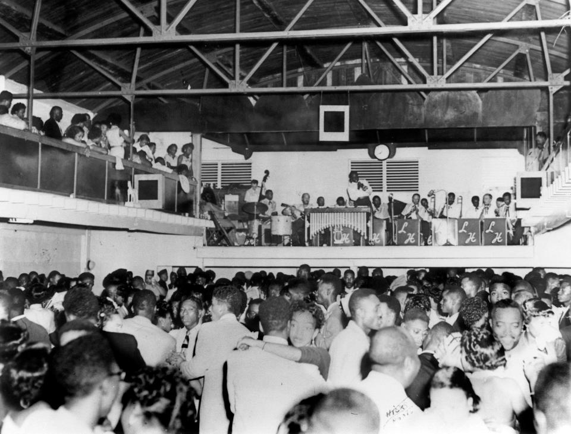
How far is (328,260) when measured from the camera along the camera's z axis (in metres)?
14.1

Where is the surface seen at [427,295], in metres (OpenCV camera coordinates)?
(1.34, 0.74, 5.78)

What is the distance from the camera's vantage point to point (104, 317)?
465cm

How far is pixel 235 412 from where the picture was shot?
12.0ft

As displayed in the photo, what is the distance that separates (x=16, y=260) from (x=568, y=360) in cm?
1224

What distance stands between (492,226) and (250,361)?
1094cm

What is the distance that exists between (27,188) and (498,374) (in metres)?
6.62

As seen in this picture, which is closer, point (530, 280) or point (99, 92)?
point (530, 280)

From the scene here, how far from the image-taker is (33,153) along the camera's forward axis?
8156mm

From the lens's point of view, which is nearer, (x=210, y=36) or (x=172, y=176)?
(x=210, y=36)

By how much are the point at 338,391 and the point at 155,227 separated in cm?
1005

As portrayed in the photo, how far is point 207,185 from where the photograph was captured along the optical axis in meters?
16.4

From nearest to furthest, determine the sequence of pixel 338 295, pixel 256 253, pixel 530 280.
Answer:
pixel 338 295, pixel 530 280, pixel 256 253

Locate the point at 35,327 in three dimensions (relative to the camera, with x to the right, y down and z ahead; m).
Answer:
(-1.91, 0.85, 4.70)

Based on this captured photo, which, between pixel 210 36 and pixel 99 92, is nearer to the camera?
pixel 210 36

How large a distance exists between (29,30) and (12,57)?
37.5 inches

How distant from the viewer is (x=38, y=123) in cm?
1220

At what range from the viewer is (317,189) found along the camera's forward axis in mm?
18312

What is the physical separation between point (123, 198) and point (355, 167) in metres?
8.93

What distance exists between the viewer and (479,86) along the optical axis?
1103 cm

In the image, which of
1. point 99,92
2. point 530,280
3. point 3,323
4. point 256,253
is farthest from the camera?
point 256,253

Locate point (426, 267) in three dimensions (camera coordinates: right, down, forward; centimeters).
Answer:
(326, 117, 1416)

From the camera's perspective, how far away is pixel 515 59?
14758mm
